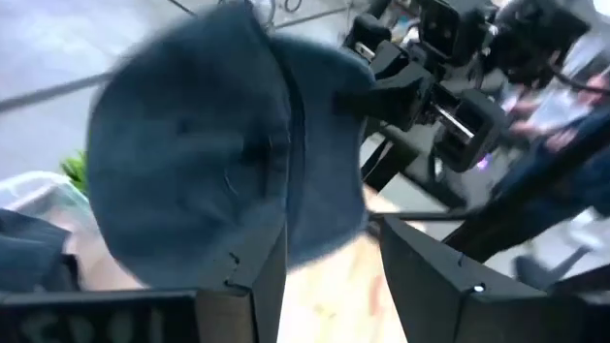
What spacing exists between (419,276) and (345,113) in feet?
0.664

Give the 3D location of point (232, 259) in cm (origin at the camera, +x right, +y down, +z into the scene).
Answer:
(-1.6, 2.0, 7.1)

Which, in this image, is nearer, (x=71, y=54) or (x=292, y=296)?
(x=292, y=296)

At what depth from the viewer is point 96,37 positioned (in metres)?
2.166

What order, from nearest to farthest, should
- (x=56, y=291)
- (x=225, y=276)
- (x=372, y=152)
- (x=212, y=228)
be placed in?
(x=225, y=276)
(x=212, y=228)
(x=56, y=291)
(x=372, y=152)

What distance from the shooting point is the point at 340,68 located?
247 mm

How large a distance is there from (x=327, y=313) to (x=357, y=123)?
0.531 m

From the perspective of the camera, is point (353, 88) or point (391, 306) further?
point (391, 306)

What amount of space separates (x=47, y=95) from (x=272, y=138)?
1.983 meters

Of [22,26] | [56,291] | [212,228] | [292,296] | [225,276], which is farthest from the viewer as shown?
[22,26]

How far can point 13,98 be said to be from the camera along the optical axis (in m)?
1.555

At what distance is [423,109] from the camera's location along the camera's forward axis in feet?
0.939

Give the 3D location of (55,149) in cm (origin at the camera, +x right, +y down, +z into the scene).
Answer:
(-116.4, -10.2, 146.7)

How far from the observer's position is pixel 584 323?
0.037 metres

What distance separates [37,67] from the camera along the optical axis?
175.8cm

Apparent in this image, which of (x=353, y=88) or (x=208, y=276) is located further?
(x=353, y=88)

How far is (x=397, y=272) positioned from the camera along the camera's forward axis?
0.290 ft

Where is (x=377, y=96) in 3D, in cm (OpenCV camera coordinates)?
(6.2, -6.4, 26.6)

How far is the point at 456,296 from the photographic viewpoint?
0.061 metres

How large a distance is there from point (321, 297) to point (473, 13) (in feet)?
1.990

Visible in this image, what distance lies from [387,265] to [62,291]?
0.500 meters

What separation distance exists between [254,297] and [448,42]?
0.961ft

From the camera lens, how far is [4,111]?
1483 mm
